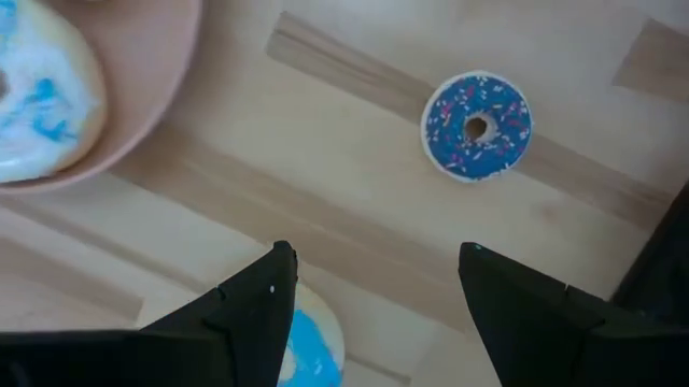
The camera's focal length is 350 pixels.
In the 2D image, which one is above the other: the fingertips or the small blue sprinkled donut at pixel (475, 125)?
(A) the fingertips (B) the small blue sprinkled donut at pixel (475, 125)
B

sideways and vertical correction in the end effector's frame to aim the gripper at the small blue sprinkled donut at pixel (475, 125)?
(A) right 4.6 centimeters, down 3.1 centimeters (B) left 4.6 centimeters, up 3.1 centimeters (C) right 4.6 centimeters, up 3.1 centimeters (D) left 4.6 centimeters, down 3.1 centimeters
C

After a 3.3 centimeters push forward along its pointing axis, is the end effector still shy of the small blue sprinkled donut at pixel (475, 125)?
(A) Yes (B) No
A

